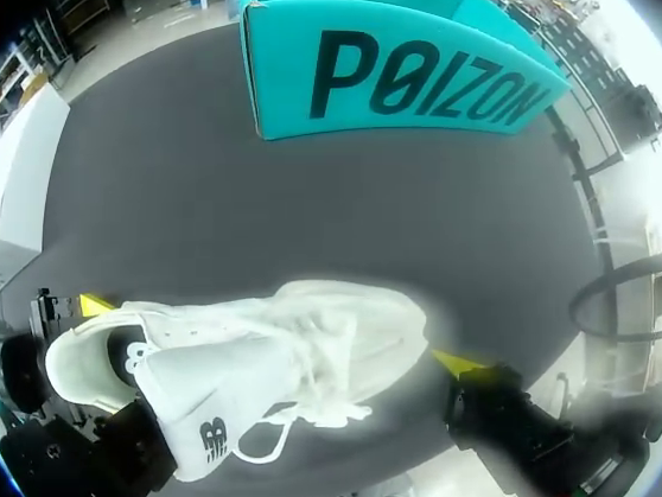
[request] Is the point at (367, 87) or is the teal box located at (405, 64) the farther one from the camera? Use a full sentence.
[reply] Of the two, the point at (367, 87) and the teal box located at (405, 64), the farther is the point at (367, 87).
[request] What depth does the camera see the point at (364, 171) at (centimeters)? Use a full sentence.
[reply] Relative to the camera, the point at (364, 171) sits at a depth of 24.7 centimeters.
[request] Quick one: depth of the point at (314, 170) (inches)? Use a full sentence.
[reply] The point at (314, 170) is at a depth of 9.5 inches.
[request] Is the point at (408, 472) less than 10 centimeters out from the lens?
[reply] No.
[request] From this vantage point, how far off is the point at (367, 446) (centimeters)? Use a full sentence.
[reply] The point at (367, 446) lies at roughly 19.2 centimeters from the camera.
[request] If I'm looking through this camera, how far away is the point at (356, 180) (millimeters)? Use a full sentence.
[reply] The estimated depth of the point at (356, 180) from the camera is 244 millimeters.
